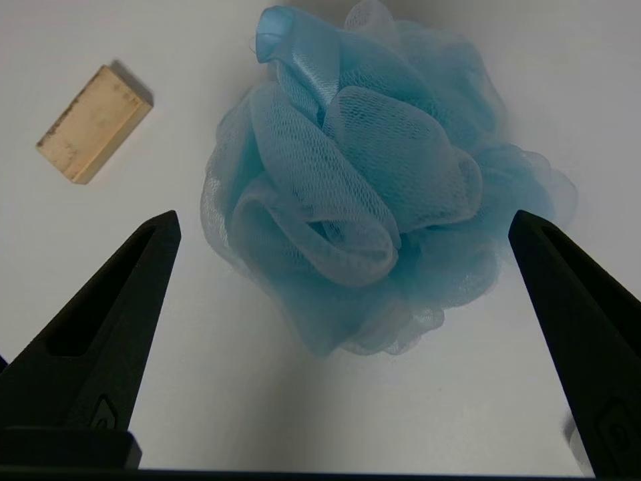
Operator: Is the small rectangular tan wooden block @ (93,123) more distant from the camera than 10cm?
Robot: yes
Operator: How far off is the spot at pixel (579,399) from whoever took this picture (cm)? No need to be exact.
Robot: About 9cm from the camera.
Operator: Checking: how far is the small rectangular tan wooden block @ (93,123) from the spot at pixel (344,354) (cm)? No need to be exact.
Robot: I get 19cm.
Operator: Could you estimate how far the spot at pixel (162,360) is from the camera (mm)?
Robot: That's 259mm.
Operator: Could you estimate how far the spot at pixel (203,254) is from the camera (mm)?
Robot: The depth is 254mm.
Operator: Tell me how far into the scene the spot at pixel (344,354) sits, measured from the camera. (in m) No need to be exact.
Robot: Approximately 0.26m.
